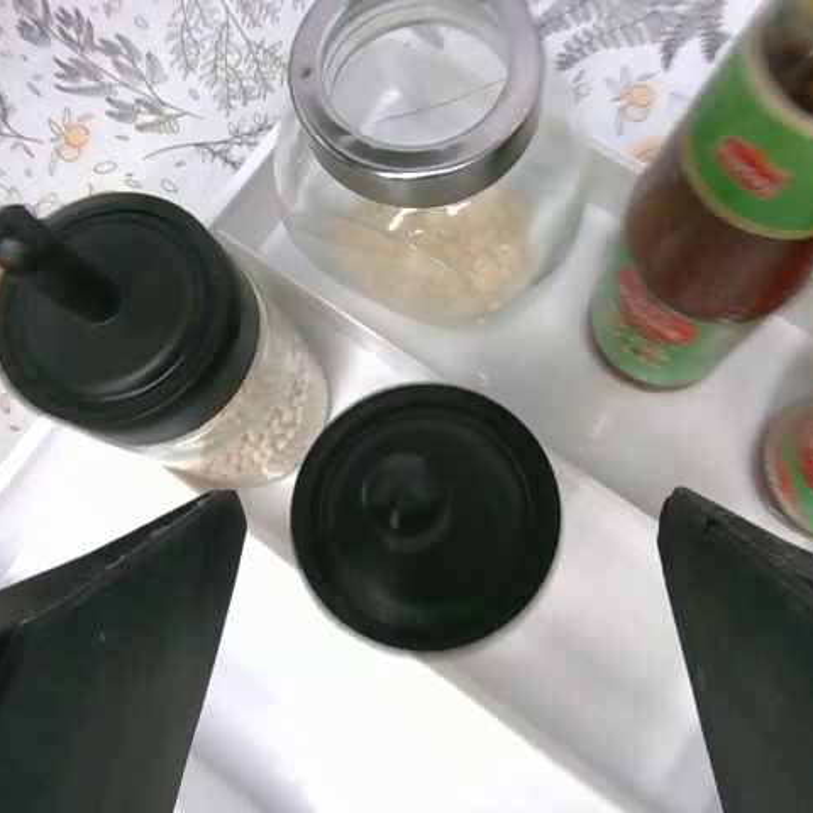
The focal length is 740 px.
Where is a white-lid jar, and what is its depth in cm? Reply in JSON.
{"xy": [431, 151], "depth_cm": 18.8}
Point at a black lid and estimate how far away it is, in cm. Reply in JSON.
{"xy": [425, 490], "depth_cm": 16.1}
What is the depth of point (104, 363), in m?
0.174
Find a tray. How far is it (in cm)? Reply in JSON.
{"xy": [561, 702], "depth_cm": 25.8}
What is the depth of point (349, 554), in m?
0.162
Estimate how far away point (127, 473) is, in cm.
28.4
